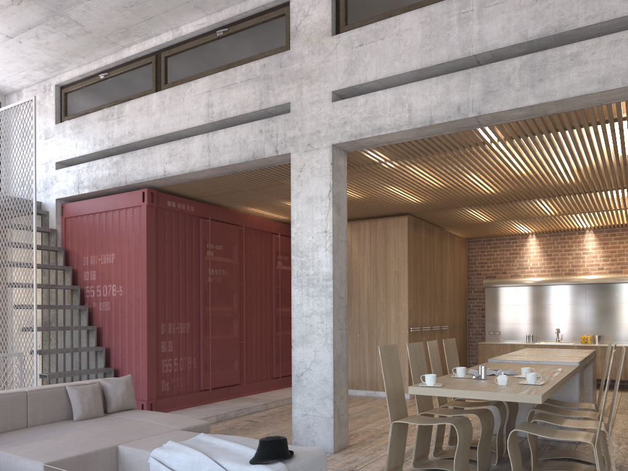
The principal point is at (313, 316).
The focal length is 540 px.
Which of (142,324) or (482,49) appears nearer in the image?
(482,49)

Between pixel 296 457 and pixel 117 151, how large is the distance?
5829 millimetres

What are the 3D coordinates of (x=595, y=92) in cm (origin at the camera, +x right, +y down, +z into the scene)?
(229, -182, 438)

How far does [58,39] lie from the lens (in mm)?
7109

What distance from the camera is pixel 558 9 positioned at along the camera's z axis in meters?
4.51

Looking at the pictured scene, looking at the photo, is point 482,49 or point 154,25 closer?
point 482,49

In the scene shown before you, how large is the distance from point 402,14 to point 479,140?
145 centimetres

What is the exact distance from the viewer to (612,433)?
657 centimetres

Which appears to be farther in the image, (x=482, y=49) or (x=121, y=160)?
(x=121, y=160)

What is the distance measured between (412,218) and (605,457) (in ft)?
19.0

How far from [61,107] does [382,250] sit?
566 cm

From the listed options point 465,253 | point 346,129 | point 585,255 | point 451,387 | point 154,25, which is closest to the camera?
point 451,387

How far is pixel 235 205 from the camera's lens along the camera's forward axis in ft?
28.8

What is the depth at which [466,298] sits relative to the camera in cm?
1251

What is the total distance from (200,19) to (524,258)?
856 centimetres

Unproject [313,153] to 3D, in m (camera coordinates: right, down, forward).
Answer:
(0.00, -1.75, 5.77)

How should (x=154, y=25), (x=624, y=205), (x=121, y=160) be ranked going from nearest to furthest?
(x=154, y=25), (x=121, y=160), (x=624, y=205)

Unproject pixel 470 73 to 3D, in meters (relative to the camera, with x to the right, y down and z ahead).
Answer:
(1.43, -2.21, 4.89)

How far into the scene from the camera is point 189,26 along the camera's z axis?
6.73 m

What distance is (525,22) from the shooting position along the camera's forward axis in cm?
465

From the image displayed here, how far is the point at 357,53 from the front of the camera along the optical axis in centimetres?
549

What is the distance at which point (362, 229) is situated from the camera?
981cm

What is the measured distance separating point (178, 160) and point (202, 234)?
1.55m
